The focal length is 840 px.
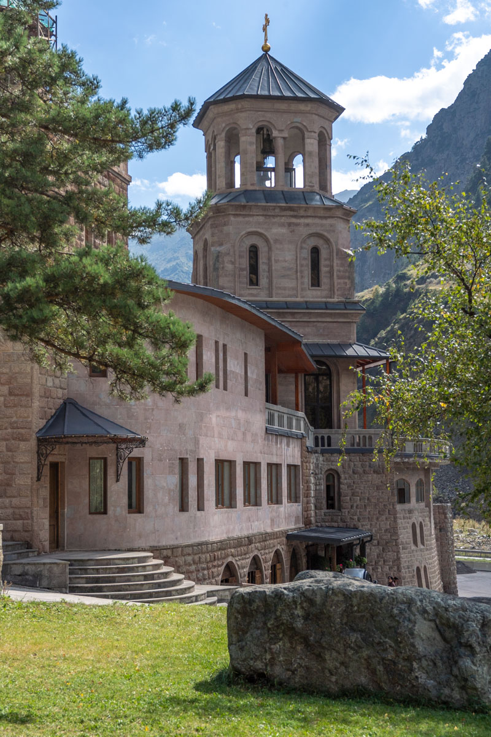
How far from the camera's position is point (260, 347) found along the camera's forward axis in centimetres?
2931

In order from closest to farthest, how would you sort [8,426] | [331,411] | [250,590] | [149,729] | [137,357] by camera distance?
[149,729] < [250,590] < [137,357] < [8,426] < [331,411]

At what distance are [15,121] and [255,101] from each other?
34.2 metres

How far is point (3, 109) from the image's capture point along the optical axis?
12.2 metres

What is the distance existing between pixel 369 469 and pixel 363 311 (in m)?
10.1

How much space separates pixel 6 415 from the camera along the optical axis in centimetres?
1848

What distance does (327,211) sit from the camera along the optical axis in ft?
145

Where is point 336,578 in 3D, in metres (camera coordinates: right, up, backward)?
(1.05, -2.43, -9.72)

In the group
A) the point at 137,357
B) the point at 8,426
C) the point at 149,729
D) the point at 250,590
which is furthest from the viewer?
the point at 8,426

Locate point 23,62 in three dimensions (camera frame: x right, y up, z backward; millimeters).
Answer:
(-3272, 4491, -12320)

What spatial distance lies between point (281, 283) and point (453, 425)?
1169 inches

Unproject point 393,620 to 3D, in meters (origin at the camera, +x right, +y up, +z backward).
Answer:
(1.55, -2.63, -8.78)

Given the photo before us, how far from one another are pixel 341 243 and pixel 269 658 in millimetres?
37504

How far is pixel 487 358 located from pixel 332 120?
119 ft

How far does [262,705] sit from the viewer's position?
28.0 ft

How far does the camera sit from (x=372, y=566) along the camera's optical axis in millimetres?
37875

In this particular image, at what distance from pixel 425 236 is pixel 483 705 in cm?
869

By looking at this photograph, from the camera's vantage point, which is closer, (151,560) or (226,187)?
(151,560)

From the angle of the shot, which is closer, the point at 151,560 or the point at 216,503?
the point at 151,560

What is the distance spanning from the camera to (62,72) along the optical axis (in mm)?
12594

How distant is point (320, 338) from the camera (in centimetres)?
4331

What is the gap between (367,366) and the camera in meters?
45.7

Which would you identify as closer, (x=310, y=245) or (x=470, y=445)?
(x=470, y=445)
